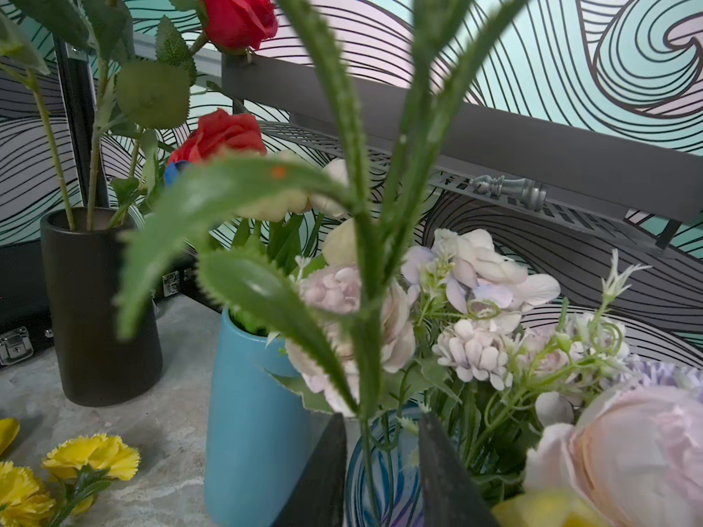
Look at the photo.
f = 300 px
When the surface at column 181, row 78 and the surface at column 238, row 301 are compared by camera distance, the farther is the surface at column 181, row 78.
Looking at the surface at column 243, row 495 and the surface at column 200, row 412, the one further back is the surface at column 200, row 412.
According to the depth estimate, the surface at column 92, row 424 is 37.2 cm from the camera.
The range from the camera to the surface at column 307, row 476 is 7.0 cm.
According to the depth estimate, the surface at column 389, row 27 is 35.3 cm from the camera.
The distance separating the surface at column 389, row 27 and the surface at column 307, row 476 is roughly 42.6 cm.
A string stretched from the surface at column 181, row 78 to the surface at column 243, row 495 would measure 32.7 cm.
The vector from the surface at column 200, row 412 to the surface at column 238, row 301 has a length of 41.8 cm.
